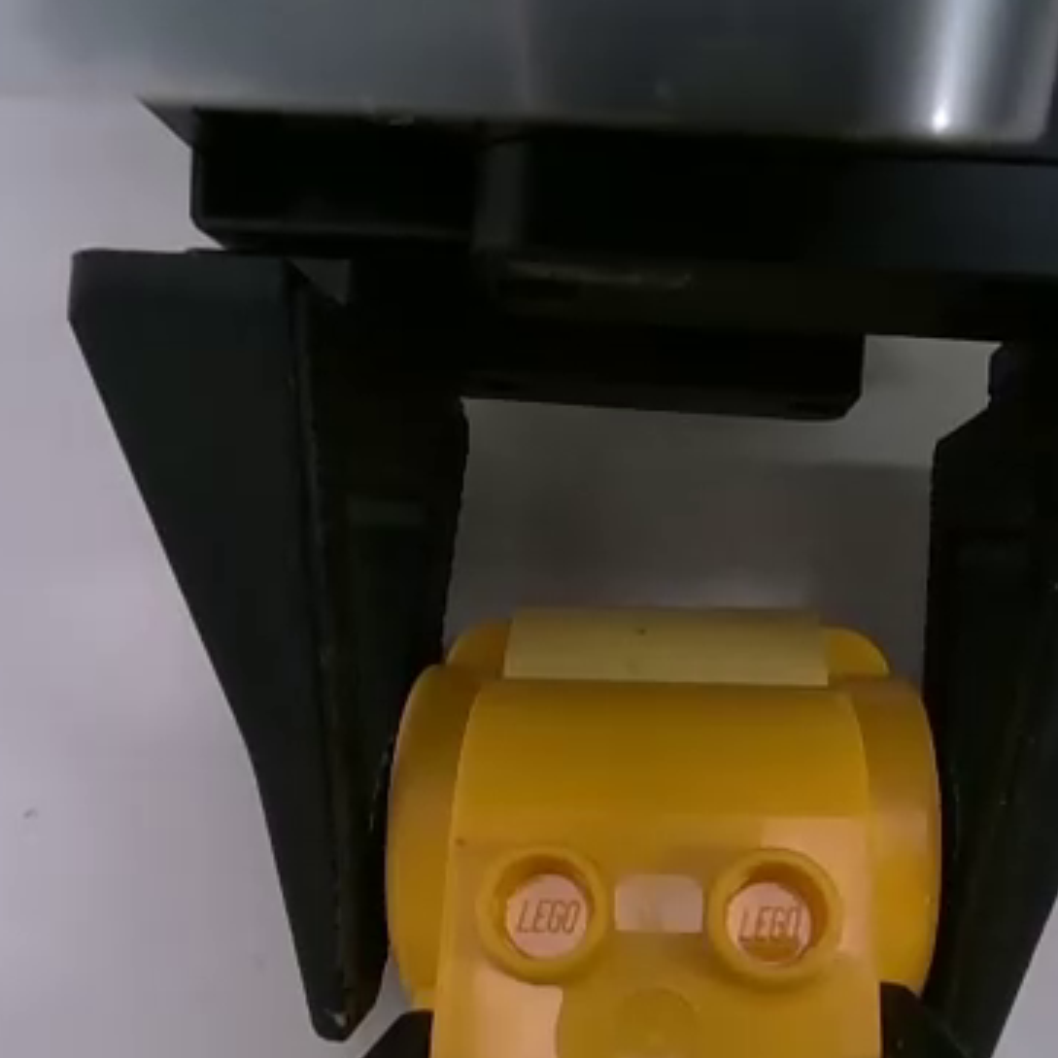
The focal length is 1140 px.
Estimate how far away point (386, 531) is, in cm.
11.1
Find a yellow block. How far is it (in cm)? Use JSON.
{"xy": [663, 875], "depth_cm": 8.5}
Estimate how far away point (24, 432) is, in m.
0.165
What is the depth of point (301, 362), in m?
0.089
